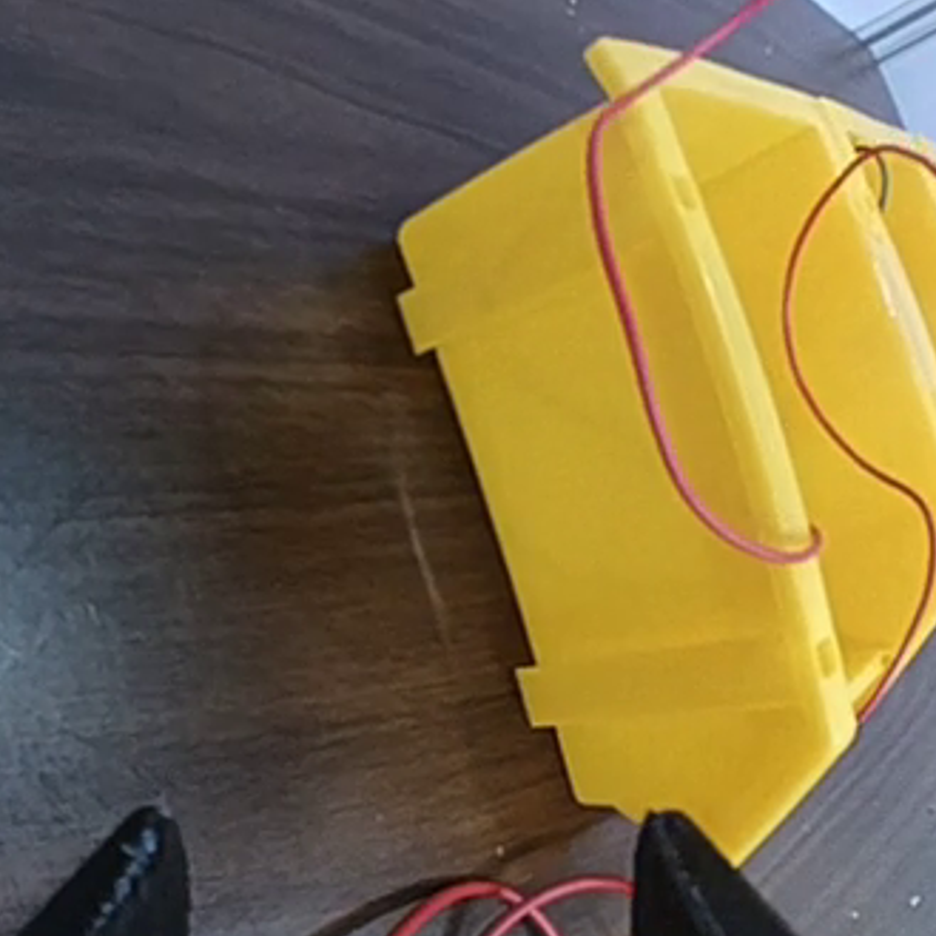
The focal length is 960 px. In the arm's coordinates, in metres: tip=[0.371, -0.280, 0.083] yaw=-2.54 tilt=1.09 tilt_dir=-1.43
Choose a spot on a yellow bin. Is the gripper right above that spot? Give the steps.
Yellow bin: at (701, 675)
Going straight down, the gripper lands at: (129, 838)
Error right in the image ≈ 0.093 m
Error up in the image ≈ 0.032 m
Image right, in the arm's axes = (cos(yaw), sin(yaw)) = (cos(-2.54), sin(-2.54)) = (-0.824, -0.566)
Image up, in the arm's axes = (-sin(yaw), cos(yaw)) = (0.566, -0.824)
Move = error right × image right + error up × image up = 0.093 × (-0.824, -0.566) + 0.032 × (0.566, -0.824) = (-0.059, -0.079) m
New position = tip + move = (0.371, -0.280) + (-0.059, -0.079) = (0.312, -0.359) m
Length of the move = √((-0.059)² + (-0.079)²) = 0.099 m
Lined up (within 0.02 m)? 0.099 ≥ 0.02, so no
